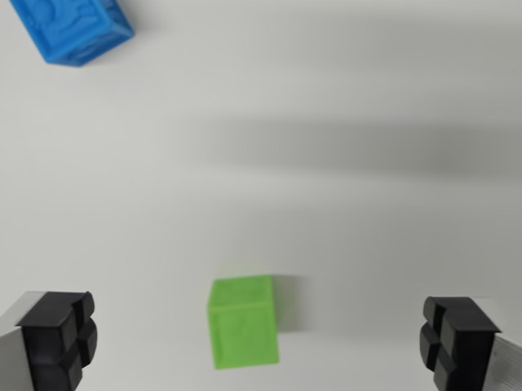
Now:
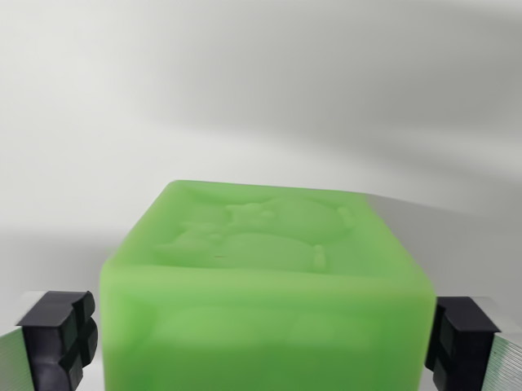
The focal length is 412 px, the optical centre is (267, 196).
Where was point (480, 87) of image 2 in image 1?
[292, 240]
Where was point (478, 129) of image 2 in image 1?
[295, 250]
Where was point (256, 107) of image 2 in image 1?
[233, 255]
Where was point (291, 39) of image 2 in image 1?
[239, 237]
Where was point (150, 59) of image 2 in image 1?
[203, 248]
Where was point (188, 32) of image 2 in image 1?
[212, 240]
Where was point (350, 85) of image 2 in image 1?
[257, 245]
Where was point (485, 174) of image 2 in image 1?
[301, 262]
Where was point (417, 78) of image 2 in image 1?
[275, 241]
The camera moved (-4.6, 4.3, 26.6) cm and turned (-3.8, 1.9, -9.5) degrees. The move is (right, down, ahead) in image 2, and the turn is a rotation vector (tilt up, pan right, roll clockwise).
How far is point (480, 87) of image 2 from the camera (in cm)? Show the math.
In image 1: (292, 240)
Lens distortion: small
Corrected for the turn = (292, 240) rotated by (3.8, -1.9, 9.5) degrees = (273, 215)
Disparity in x = 273 - 480 = -207 px
Pixels from centre = 273 - 267 = 6 px
Depth = (focal length * move right - pixels from centre * move ahead) / disparity = (412 * (-4.6) - 6 * 26.6) / (-207) = (-1895.2 - 159.6) / (-207) = -2054.8 / (-207) = 9.9 cm
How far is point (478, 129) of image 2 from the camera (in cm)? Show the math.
In image 1: (295, 250)
Lens distortion: small
Corrected for the turn = (295, 250) rotated by (3.8, -1.9, 9.5) degrees = (274, 225)
Disparity in x = 274 - 478 = -204 px
Pixels from centre = 274 - 267 = 7 px
Depth = (focal length * move right - pixels from centre * move ahead) / disparity = (412 * (-4.6) - 7 * 26.6) / (-204) = (-1895.2 - 186.2) / (-204) = -2081.4 / (-204) = 10.2 cm
